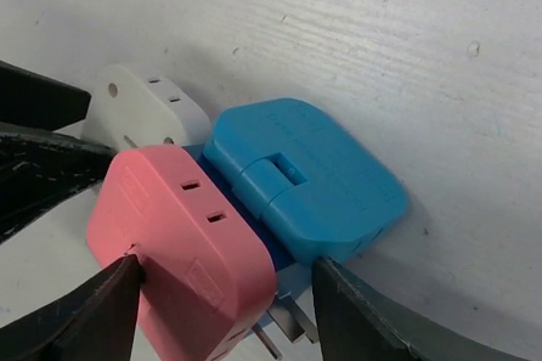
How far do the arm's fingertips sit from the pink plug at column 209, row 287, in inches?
0.8 inches.
